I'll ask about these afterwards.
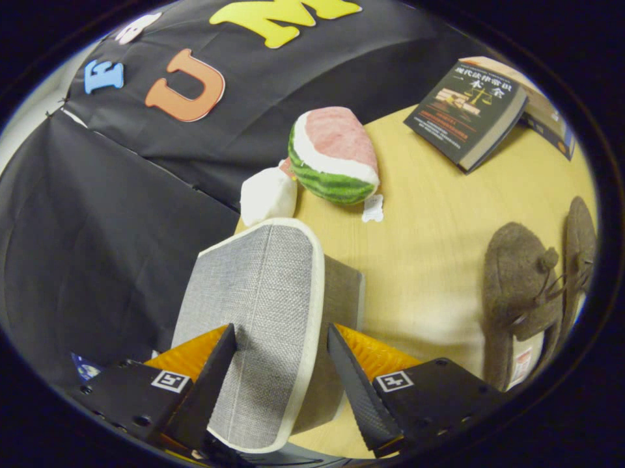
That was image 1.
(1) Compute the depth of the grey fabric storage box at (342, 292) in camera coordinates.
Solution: Looking through the camera, the grey fabric storage box at (342, 292) is about 20.7 centimetres away.
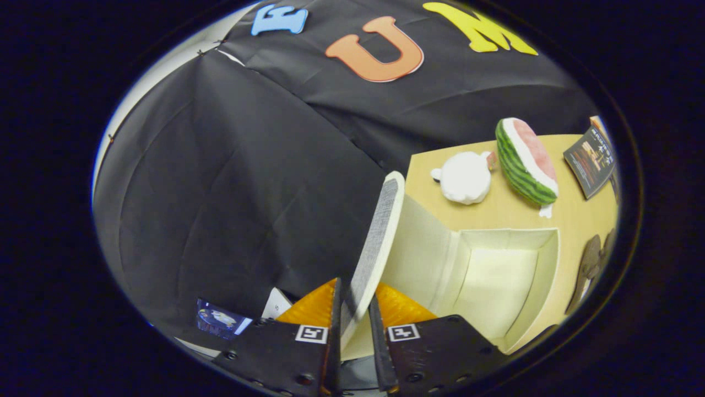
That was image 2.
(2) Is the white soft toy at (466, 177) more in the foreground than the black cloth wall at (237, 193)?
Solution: Yes
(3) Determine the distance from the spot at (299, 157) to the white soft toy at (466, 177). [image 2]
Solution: The estimated distance from the white soft toy at (466, 177) to the spot at (299, 157) is 65.6 centimetres.
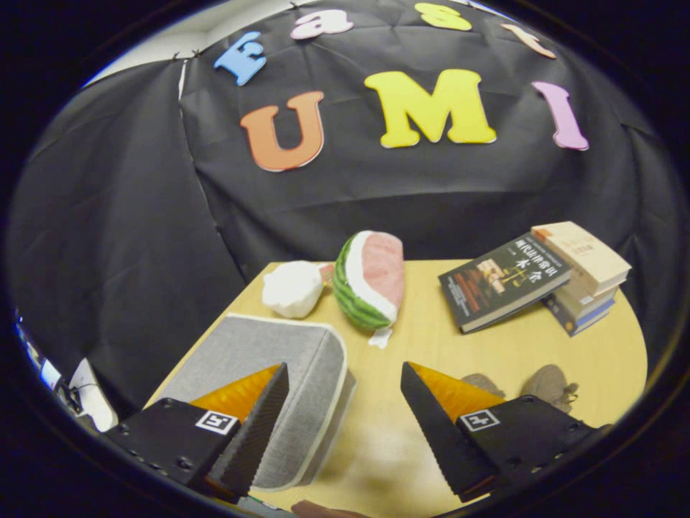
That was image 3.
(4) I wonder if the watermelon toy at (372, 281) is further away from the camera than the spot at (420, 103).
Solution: No
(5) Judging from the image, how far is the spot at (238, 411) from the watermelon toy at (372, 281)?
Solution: From the spot at (238, 411) to the watermelon toy at (372, 281) it is 36.4 centimetres.
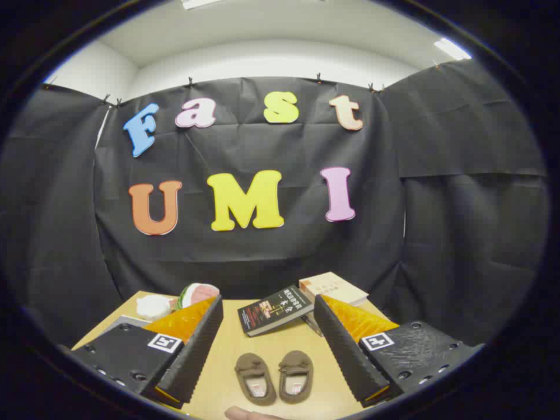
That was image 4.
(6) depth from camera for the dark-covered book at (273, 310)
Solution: The distance from the camera to the dark-covered book at (273, 310) is 57.1 centimetres.
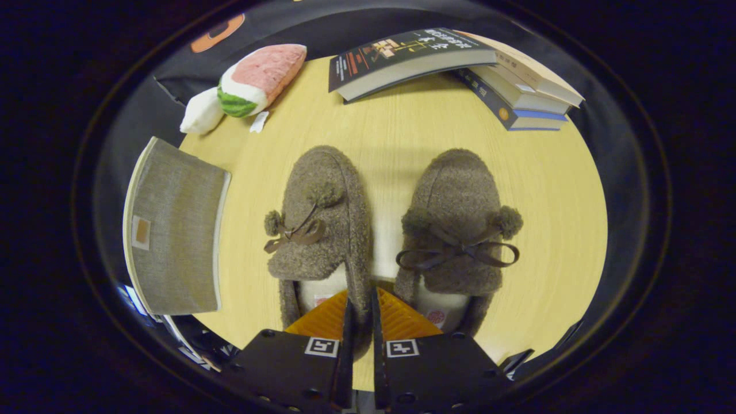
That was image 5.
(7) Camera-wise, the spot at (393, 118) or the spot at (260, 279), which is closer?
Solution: Of the spot at (393, 118) and the spot at (260, 279), nearest the camera position is the spot at (260, 279).
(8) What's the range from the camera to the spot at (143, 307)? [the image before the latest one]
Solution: Measured from the camera, the spot at (143, 307) is 46.6 centimetres away.
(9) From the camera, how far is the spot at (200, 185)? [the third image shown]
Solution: Measured from the camera, the spot at (200, 185) is 82.2 centimetres away.
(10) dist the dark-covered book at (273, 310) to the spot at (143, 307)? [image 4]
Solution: The Euclidean distance from the dark-covered book at (273, 310) to the spot at (143, 307) measures 50.7 centimetres.
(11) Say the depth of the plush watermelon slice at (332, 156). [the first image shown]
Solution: Looking through the camera, the plush watermelon slice at (332, 156) is about 28.9 centimetres away.
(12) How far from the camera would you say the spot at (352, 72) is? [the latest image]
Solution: The spot at (352, 72) sits 19.6 centimetres from the camera.
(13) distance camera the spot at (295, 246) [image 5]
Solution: The z-distance from the camera to the spot at (295, 246) is 11.7 centimetres.
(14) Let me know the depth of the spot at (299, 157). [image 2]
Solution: The z-distance from the camera to the spot at (299, 157) is 73.6 centimetres.
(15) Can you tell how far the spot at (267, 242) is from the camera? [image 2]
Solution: The estimated depth of the spot at (267, 242) from the camera is 72.2 centimetres.
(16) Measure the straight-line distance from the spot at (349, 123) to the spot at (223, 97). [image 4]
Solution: Going straight from the spot at (349, 123) to the spot at (223, 97) covers 76.3 centimetres.
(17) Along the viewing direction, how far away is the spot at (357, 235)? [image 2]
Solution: The camera sees the spot at (357, 235) at a depth of 96.4 centimetres.
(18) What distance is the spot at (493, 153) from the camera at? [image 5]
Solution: The depth of the spot at (493, 153) is 18.7 centimetres.
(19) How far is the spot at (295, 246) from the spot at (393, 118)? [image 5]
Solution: The spot at (393, 118) lies at a distance from the spot at (295, 246) of about 21.2 centimetres.
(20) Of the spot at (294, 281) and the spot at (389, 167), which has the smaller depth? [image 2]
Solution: When the spot at (294, 281) and the spot at (389, 167) are compared by distance to the camera, the closer is the spot at (294, 281).
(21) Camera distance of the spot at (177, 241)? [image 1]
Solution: Measured from the camera, the spot at (177, 241) is 80.6 centimetres away.
